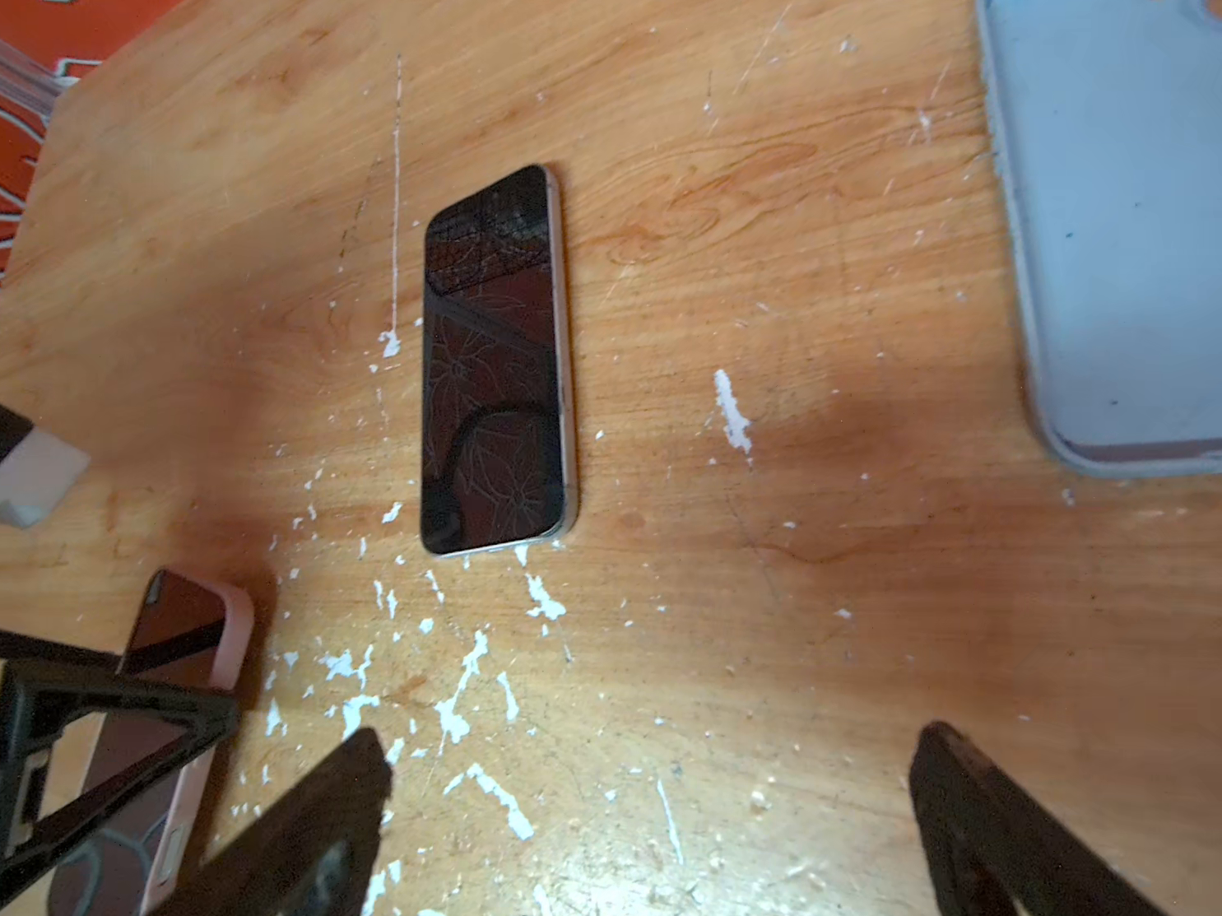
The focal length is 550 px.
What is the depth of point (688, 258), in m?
0.20
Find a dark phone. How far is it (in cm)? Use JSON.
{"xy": [498, 499], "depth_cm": 20.4}
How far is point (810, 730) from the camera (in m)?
0.15
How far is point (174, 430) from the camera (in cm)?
33.5
